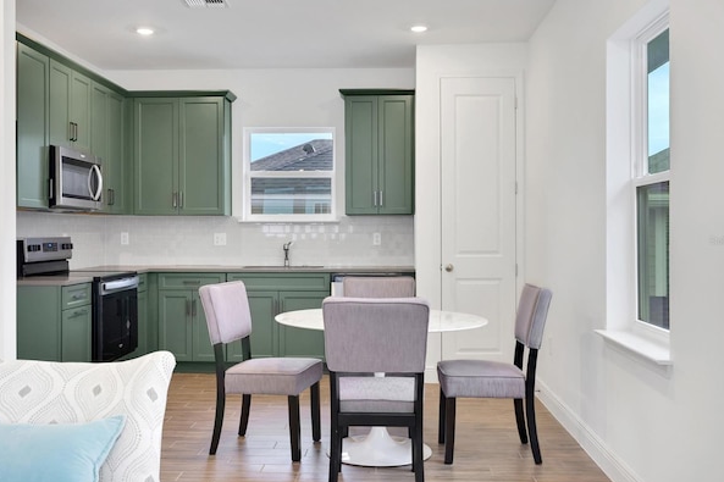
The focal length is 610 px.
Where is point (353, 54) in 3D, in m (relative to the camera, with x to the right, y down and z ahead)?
(-0.07, -1.61, 5.23)

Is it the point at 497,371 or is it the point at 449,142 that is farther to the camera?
the point at 449,142

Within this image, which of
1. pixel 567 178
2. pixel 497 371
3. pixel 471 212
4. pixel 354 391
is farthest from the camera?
pixel 471 212

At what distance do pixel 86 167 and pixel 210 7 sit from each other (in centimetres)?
156

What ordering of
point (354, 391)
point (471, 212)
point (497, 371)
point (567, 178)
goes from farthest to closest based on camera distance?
point (471, 212), point (567, 178), point (497, 371), point (354, 391)

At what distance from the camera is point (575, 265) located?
3600 millimetres

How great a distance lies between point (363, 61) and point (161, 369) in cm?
437

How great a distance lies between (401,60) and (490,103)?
99cm

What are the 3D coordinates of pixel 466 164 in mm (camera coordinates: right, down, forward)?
(849, -622, 4901)

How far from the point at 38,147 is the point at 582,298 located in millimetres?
3590

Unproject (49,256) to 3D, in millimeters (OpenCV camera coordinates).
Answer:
(-2280, 116, 4428)

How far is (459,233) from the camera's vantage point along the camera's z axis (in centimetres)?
491

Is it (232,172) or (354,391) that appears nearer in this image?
(354,391)

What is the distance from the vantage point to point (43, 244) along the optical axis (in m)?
4.34

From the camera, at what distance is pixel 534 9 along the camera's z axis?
163 inches

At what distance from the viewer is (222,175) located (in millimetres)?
5438

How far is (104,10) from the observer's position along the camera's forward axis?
4164mm

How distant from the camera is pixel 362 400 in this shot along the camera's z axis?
2.68m

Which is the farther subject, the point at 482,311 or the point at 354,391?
the point at 482,311

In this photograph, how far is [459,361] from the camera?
133 inches

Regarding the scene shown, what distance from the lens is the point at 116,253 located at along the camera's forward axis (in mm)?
5811

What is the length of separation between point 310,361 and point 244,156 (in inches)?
115

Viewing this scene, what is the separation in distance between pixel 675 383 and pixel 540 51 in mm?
2900
